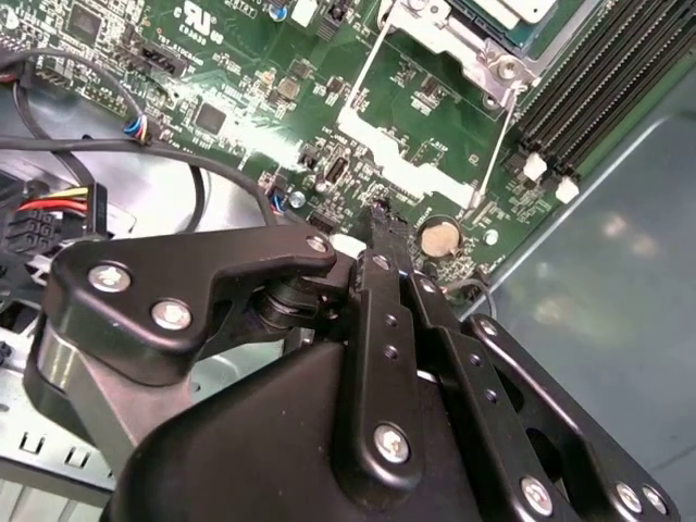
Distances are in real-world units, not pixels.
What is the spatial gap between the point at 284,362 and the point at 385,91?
0.143 metres

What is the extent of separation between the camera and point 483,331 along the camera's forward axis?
11.8 cm

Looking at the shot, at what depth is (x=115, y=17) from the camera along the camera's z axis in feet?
0.558

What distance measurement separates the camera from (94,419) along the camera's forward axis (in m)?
0.065

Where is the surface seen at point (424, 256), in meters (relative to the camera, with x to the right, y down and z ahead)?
(0.041, -0.001, 0.229)

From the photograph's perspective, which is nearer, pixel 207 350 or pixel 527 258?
pixel 207 350

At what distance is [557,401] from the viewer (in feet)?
0.333

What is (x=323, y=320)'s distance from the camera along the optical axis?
0.378 ft

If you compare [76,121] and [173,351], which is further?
[76,121]

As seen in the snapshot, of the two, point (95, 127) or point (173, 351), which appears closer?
point (173, 351)

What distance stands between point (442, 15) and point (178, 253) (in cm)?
14.2

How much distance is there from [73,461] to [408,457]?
0.615ft

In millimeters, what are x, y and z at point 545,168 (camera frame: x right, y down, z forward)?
(86, -39, 185)

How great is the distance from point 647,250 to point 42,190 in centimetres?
28.2

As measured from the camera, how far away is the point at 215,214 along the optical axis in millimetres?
232

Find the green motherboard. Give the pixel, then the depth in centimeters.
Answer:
(424,103), 18.8 centimeters

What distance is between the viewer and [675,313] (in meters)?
0.194

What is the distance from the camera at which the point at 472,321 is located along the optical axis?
12.2 centimetres
